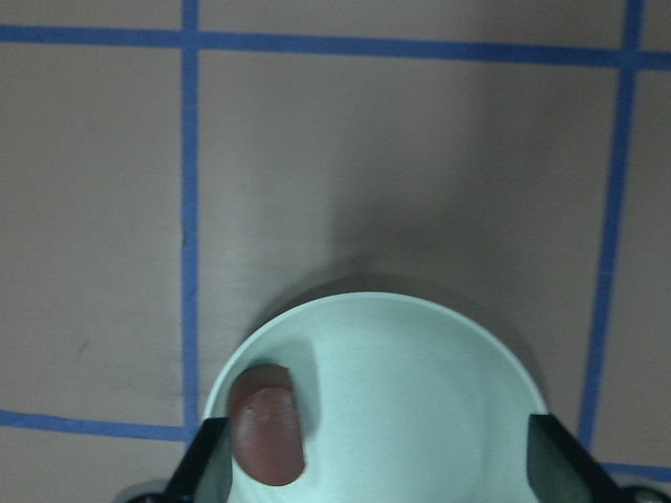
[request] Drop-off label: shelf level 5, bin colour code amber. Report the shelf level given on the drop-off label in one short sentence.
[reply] The shelf level is 5.
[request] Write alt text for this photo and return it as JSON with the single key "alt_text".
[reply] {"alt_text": "A rounded reddish-brown object on a pale green plate, on a grey surface marked with blue lines."}
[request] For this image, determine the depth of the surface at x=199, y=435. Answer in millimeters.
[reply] 132mm
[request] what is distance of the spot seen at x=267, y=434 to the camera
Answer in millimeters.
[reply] 258mm
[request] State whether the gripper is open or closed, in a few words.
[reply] The gripper is open.
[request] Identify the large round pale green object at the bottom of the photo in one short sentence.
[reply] It is a plate.
